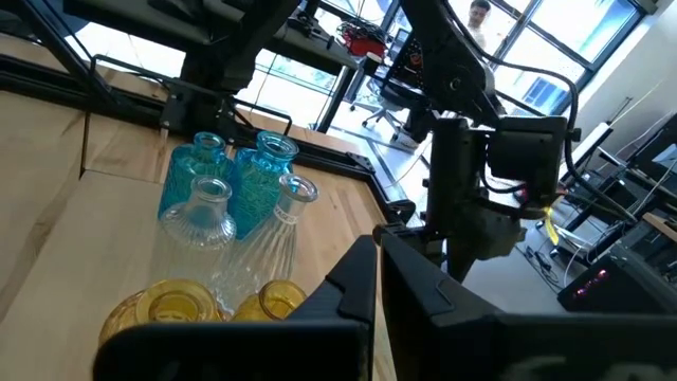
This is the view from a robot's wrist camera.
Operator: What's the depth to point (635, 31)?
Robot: 426.7 centimeters
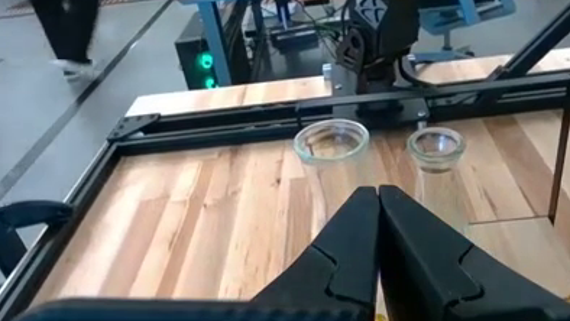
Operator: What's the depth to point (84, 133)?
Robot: 270.8 centimeters
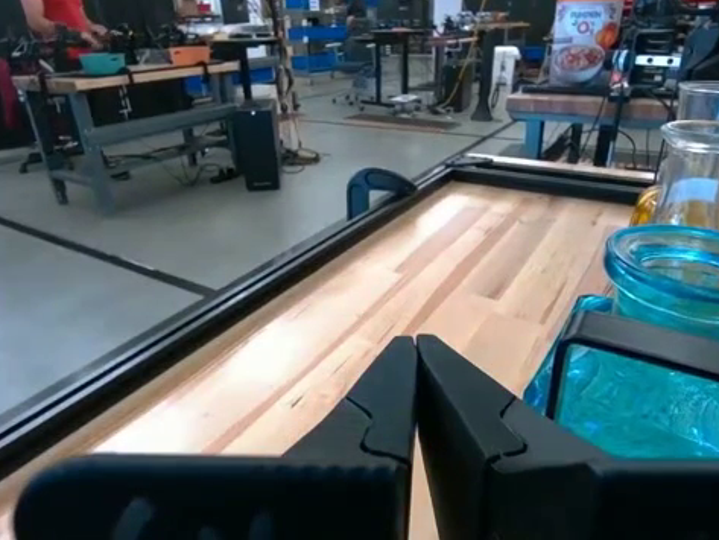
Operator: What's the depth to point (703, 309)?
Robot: 11.0 centimeters
